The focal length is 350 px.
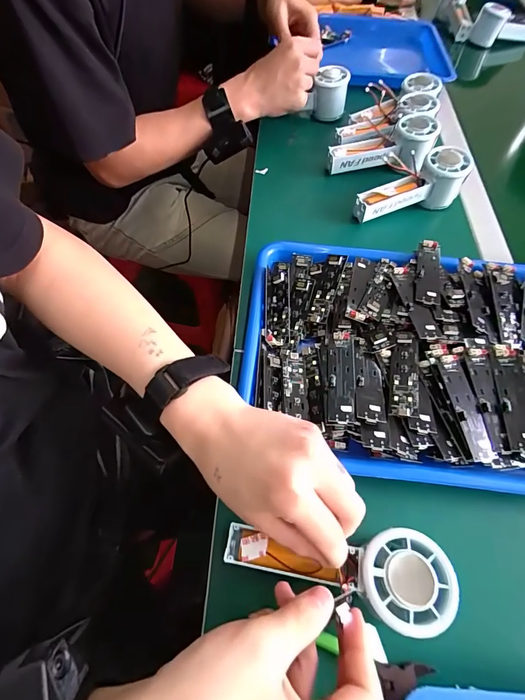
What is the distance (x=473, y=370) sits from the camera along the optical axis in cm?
32.7

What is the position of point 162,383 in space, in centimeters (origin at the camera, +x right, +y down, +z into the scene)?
(-7.3, 2.4, 25.9)

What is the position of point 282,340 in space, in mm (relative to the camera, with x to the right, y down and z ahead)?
(21, -10, 366)

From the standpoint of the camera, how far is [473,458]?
298mm

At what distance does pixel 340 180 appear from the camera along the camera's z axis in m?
0.522

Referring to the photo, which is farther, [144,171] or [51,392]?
[144,171]

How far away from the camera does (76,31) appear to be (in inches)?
15.24

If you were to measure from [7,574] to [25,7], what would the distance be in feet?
1.798

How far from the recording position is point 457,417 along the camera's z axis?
30.7 centimetres

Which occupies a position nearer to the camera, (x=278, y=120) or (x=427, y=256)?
(x=427, y=256)

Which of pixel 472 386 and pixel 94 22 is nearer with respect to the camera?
pixel 472 386

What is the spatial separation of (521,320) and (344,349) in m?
0.190

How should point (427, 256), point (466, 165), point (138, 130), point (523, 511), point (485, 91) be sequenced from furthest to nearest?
point (485, 91) → point (138, 130) → point (466, 165) → point (427, 256) → point (523, 511)

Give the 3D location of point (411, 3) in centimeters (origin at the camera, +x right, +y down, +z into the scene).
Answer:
(37.7, -88.0, 87.0)

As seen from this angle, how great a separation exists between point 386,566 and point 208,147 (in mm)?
542

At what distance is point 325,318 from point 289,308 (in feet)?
0.132

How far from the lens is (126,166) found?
513 millimetres

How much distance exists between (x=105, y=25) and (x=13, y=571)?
0.601 m

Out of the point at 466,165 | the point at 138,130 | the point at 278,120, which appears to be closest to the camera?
the point at 466,165

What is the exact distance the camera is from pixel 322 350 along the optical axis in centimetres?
35.5

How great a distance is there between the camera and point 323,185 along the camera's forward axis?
1.758 feet

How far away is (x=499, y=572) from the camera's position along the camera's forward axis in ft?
1.019

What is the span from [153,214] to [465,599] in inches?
27.71
